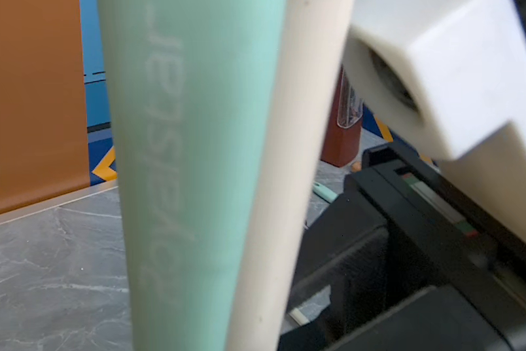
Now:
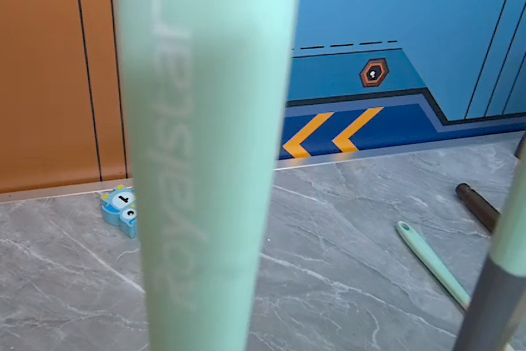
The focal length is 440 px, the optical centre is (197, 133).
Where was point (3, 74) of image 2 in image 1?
out of view
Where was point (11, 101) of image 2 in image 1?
out of view
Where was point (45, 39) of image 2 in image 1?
out of view
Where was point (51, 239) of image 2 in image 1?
out of view
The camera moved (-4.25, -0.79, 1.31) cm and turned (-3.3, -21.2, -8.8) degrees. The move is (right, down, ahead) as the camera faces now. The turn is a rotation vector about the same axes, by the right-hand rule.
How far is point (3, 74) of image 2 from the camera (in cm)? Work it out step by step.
In image 1: out of view, so can't triangulate
Estimated depth ≈ 53.9 cm
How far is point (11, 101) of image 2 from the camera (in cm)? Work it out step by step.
In image 1: out of view, so can't triangulate
Estimated depth ≈ 55.9 cm
